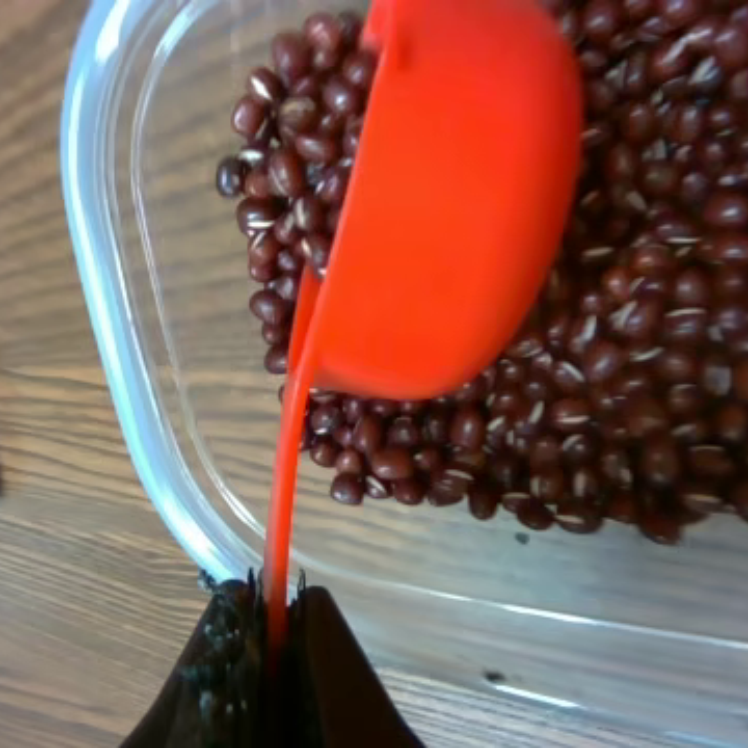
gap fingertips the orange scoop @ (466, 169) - 7cm
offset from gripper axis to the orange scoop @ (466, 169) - right 2cm and up 6cm
